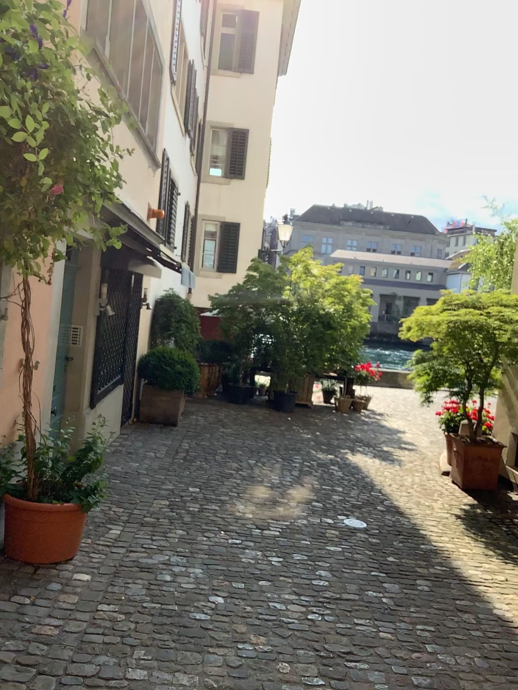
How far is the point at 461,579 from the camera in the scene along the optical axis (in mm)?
3781

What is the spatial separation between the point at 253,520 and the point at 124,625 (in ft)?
6.40

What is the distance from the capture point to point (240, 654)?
8.48ft

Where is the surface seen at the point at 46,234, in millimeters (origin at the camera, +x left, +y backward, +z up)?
(1012, -2729, 513)

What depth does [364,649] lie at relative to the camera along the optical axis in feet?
9.04

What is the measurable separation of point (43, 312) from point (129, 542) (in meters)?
1.61

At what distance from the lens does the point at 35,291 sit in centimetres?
369

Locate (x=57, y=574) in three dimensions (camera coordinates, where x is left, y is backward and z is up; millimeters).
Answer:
(1114, -3166, -1267)

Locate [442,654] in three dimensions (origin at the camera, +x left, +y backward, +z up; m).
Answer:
(-0.88, -2.80, -1.51)

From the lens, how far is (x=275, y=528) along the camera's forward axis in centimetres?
443

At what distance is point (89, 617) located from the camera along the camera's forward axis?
2740 mm

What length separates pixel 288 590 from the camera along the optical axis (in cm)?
330

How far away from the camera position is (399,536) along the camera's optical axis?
4.57m

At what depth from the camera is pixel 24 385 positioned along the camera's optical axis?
3605 millimetres
